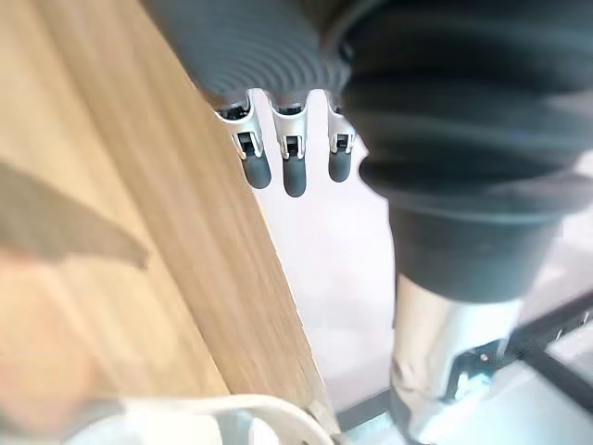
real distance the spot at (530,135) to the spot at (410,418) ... 10.4 centimetres
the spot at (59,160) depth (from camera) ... 11.8 centimetres
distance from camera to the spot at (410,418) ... 10.4 centimetres
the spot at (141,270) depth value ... 13.7 centimetres
